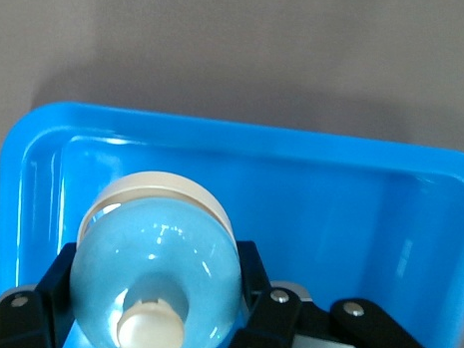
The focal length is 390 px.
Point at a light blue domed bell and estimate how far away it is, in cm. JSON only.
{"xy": [156, 269], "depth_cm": 11.3}
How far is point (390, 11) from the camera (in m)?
0.210
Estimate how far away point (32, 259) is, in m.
0.215
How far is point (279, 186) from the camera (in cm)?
22.9
